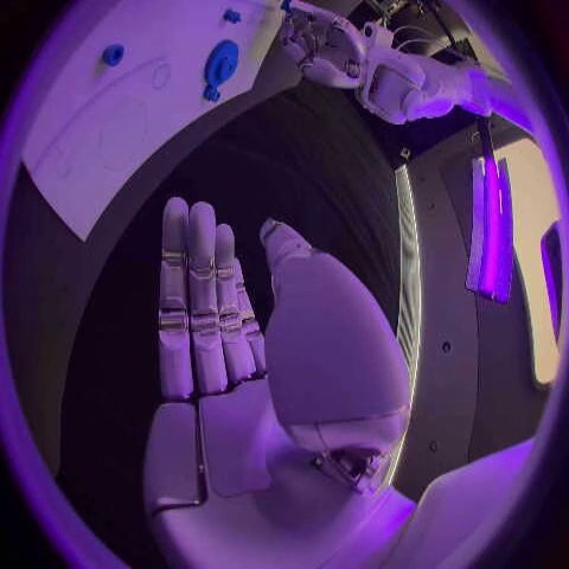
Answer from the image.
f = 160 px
How far off is the surface at x=397, y=157 from whoever took this picture?

202cm or so.

Quick check: how far is the surface at x=397, y=157 from the surface at x=403, y=168?

Straight line: 20cm.

Distance from camera to the surface at x=398, y=155: does it exceed 500cm? True or false?

False.

